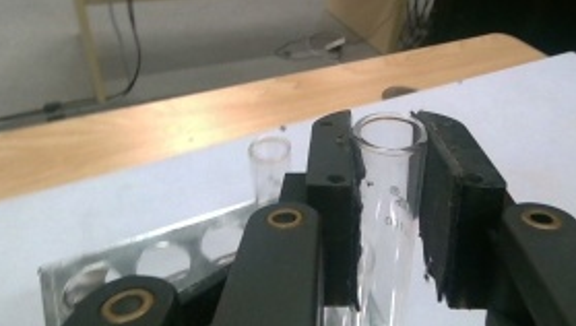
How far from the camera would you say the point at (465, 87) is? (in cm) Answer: 43 cm.
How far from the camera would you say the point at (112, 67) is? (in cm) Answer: 151 cm.
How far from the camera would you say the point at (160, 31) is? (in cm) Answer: 197 cm.
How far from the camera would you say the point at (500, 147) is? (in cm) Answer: 36 cm.
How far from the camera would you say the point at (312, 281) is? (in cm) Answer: 6 cm.
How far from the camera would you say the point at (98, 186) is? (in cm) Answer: 30 cm.
